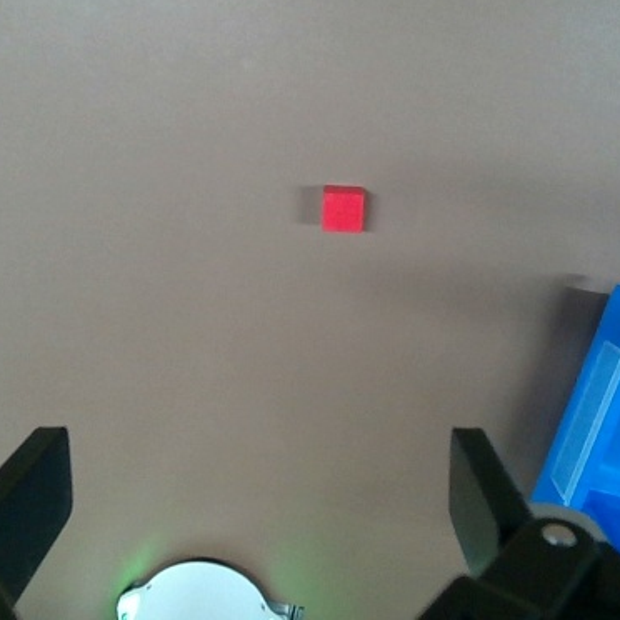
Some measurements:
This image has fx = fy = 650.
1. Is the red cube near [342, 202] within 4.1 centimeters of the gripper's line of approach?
no
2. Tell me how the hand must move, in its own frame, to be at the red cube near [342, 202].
right: 4.5 centimeters, up: 4.8 centimeters and forward: 40.5 centimeters
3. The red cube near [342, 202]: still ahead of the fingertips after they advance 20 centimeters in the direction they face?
yes
